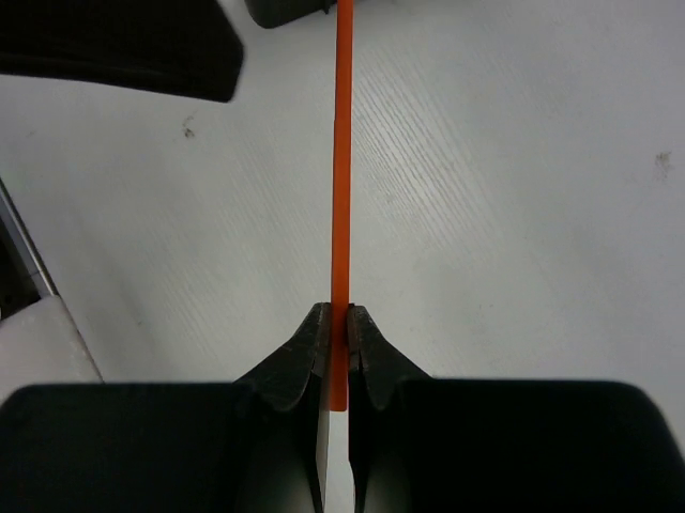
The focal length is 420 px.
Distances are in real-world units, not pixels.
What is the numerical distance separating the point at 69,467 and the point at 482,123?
330mm

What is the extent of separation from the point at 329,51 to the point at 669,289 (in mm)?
306

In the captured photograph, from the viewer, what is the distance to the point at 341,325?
13.6cm

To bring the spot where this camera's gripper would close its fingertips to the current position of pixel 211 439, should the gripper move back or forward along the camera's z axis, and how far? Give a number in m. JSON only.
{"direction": "back", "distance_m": 0.111}

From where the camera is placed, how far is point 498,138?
312mm

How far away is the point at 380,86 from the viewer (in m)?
0.32

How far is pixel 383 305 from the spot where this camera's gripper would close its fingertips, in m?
0.16

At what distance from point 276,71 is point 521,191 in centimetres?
20.3

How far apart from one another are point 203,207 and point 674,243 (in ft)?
1.14

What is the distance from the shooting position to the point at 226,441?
1.55 inches

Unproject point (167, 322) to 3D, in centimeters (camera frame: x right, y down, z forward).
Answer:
(-12.2, 4.8, 29.9)

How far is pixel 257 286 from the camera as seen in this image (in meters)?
0.30

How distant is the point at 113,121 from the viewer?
12.25 inches

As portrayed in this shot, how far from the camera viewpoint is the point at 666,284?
11.95 inches

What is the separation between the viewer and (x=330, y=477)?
11.44 inches

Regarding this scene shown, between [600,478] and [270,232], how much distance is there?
286 mm

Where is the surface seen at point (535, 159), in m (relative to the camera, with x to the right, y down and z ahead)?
(0.146, -0.071, 0.311)

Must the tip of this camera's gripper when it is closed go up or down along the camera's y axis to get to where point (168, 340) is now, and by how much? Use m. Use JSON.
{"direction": "down", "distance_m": 0.040}

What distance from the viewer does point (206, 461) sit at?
3.6 centimetres

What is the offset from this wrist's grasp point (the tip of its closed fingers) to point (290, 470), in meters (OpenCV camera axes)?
(-0.008, 0.013, -0.083)

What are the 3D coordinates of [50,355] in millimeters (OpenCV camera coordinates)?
(-204, 71, 295)

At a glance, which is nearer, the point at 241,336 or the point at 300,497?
the point at 300,497

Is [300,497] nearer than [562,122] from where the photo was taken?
Yes

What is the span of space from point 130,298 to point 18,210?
0.11 metres

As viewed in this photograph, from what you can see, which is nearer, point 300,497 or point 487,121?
point 300,497
